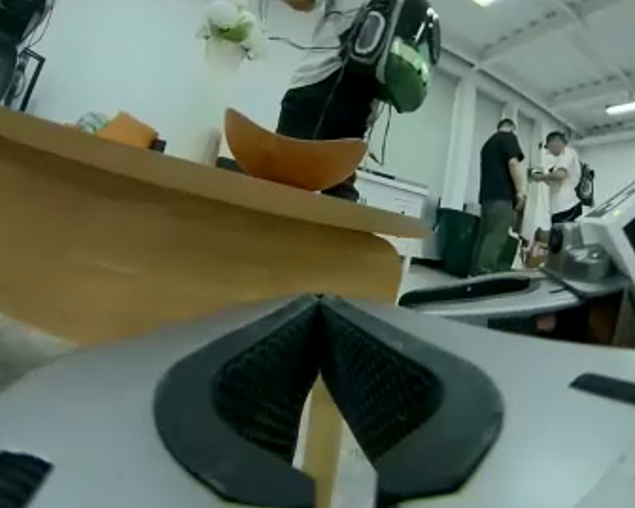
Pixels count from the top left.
1. If you stretched a string from the spot at <409, 186> straight to the spot at <514, 101>, how long would it be, in centimetres?
279 cm
2. Given the spot at <514, 101> and the spot at <522, 29>, return the one closer to the camera.
The spot at <522, 29>
3. From this vantage point, how far off is the spot at <539, 214>, in centimetres?
377 cm
4. Estimate, in the real 3D scene, the distance from the spot at <424, 116> to the spot at <446, 104>. Answer in centimetres.
44 cm
5. Range to the spot at <409, 186>, in centimetres?
243 cm
6. Guess how far the spot at <446, 104> is from the lens. Answer in centimetres.
310 cm
7. What's the depth to the spot at <424, 116>, in centimetres?
302 cm
8. Tell me the distance from the viewpoint to the spot at <395, 125>. Answer in centimetres.
293 cm
